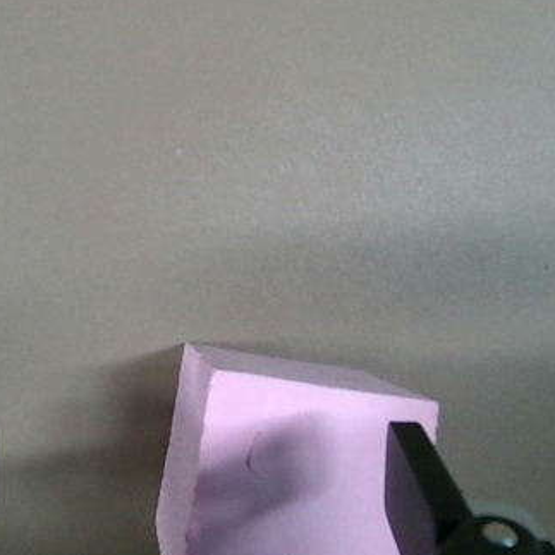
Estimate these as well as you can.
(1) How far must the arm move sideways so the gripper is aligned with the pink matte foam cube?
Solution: 2.0 cm right, more or less.
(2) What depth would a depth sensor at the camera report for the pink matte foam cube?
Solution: Around 16.5 cm.
